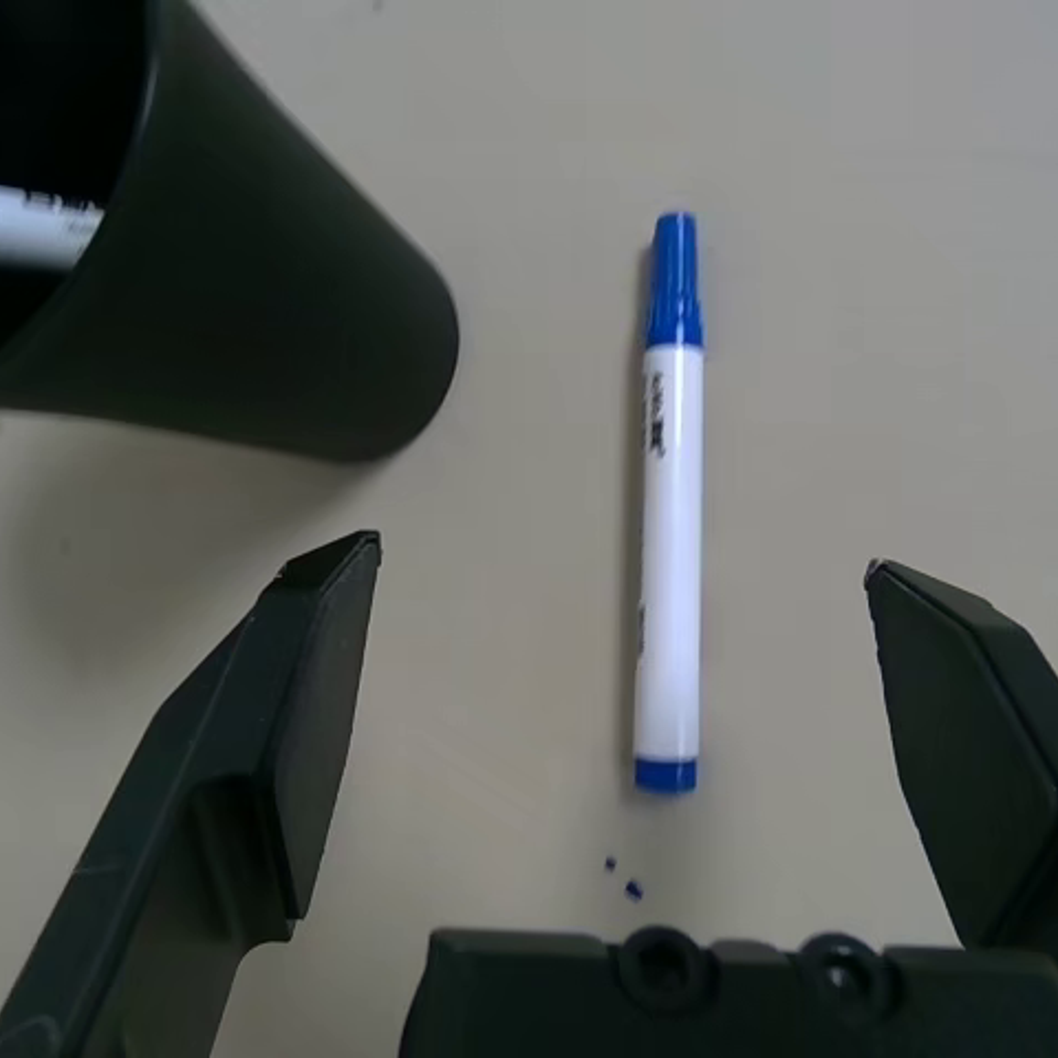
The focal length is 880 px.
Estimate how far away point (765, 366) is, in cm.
19.7
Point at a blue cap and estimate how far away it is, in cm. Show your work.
Location: (673, 314)
Edges: (674, 214), (674, 342)
Span in pixels = 342 - 214 = 128 px
Real span ~ 3.0 cm
Depth = focal length * real span / span in pixels = 880 * 3.0 / 128 = 20.6 cm
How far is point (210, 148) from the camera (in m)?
0.119
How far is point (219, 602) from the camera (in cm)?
23.8
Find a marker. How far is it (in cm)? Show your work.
Location: (673, 364)
Edges: (666, 792), (674, 214)
Span in pixels = sqrt((674 - 666)**2 + (792 - 214)**2) = 578 px
Real span ~ 12.9 cm
Depth = focal length * real span / span in pixels = 880 * 12.9 / 578 = 19.6 cm
